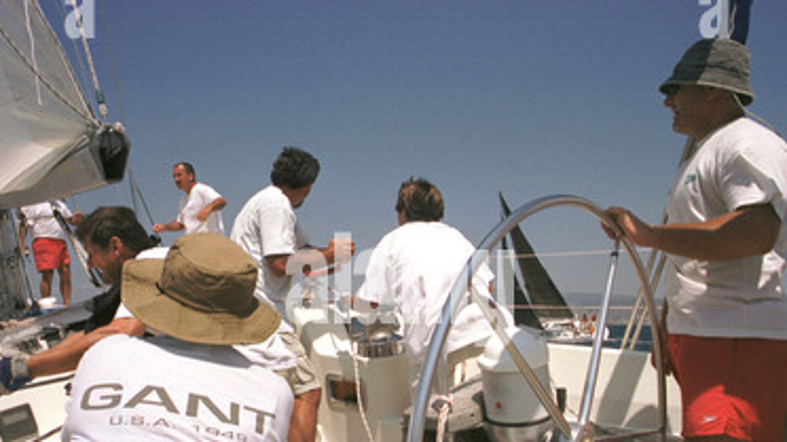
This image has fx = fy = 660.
need distance the khaki bucket hat @ (199, 292) to the man wearing white t-shirt @ (726, 292)
(Unit: meters) Number only.
Answer:
1.33
Range to the red shorts @ (735, 385)? (Unit: meters) Number only.
Answer:
1.71
Can you tell how much farther the camera is from the man wearing white t-shirt @ (726, 292) than from the khaki bucket hat @ (199, 292)? (Unit: meters) Number only.
Answer:
0.23
Estimate the distance from the camera to the surface at (413, 288). (Unit: meters) Number only.
Answer:
2.39
What's the distance from my viewpoint to the surface at (104, 235)? (Unit: meters) Number only.
Answer:
2.42
Give the depth of the surface at (189, 275) relative to the camera. (Unit: meters) Number only.
Answer:
1.49
depth of the surface at (697, 388)
(Unit: meters) Number only.
Answer:
1.75
